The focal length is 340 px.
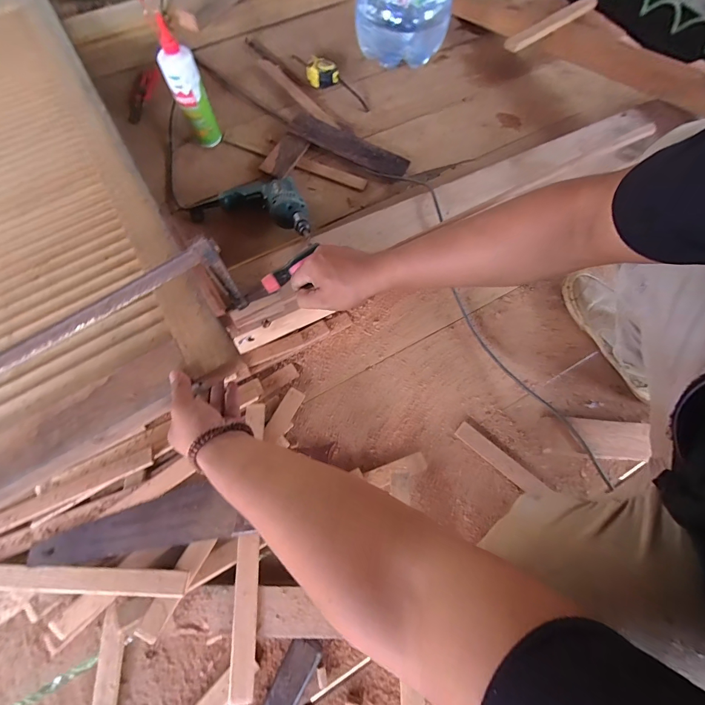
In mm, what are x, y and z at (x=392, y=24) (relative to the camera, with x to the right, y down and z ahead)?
(101, -835, 862)

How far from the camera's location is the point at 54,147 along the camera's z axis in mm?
632

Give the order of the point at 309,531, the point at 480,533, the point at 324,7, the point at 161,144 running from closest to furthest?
the point at 309,531
the point at 480,533
the point at 161,144
the point at 324,7

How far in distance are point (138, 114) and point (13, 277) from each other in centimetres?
61.1

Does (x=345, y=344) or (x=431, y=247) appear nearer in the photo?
(x=431, y=247)

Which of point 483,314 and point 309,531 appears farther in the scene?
point 483,314

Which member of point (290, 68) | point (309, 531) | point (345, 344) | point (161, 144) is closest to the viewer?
point (309, 531)

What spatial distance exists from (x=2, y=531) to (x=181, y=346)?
1.467 feet

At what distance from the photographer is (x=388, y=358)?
65.6 cm

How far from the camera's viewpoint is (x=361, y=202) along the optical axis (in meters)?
0.787

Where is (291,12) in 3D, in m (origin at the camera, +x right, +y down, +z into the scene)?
(-0.187, -1.033, 1.029)

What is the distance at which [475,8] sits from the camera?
1018 millimetres

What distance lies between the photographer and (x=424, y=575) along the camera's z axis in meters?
0.204

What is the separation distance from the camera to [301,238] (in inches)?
25.03

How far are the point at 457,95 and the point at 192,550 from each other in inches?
47.57

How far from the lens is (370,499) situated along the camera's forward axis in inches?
10.16

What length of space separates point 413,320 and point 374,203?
0.303 metres

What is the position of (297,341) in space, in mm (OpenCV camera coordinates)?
(-106, -20, 650)

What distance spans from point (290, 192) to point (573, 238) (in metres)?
0.540

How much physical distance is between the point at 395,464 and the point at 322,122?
2.657ft

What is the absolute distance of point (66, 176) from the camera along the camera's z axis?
59.3 centimetres

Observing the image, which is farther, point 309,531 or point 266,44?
point 266,44

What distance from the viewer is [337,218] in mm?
785
